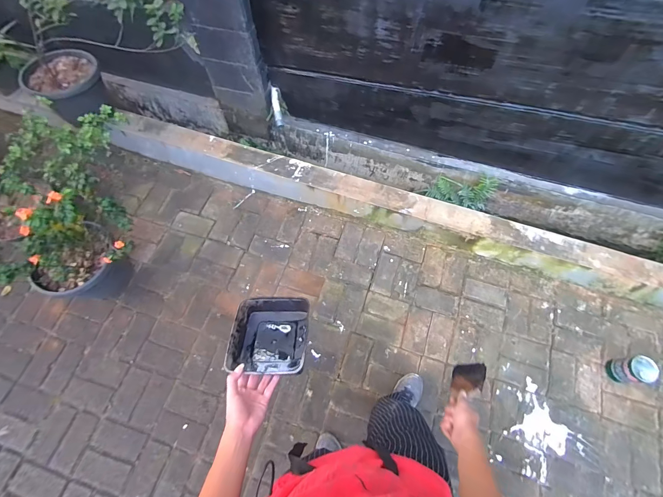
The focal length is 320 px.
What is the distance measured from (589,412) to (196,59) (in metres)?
2.496

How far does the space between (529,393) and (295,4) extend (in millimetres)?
1921

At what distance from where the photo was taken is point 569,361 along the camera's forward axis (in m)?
1.429

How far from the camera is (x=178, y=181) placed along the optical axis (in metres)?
1.797

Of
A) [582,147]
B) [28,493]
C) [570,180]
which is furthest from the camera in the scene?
[570,180]

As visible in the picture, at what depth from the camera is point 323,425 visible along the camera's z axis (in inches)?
51.37

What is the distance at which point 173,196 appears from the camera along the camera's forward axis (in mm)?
1759

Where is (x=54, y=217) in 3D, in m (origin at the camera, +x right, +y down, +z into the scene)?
(-0.867, -0.097, 0.998)

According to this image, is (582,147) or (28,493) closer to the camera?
(28,493)

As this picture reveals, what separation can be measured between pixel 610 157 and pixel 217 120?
211.9 cm

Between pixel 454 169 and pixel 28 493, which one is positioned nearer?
pixel 28 493

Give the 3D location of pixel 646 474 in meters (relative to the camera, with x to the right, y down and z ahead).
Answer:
(1.221, 0.876, 1.237)

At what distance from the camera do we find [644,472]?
4.067ft

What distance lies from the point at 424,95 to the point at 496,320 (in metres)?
1.106

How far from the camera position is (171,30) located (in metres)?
1.381

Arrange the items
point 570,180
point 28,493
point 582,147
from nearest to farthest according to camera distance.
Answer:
point 28,493 → point 582,147 → point 570,180

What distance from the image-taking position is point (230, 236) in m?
1.662

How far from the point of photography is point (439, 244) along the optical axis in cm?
165.6

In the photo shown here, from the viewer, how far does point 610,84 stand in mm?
1218

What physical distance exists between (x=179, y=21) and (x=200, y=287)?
47.79 inches

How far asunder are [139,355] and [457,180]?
1.813 meters

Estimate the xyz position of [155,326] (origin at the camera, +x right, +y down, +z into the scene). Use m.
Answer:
(-0.798, 0.353, 1.450)
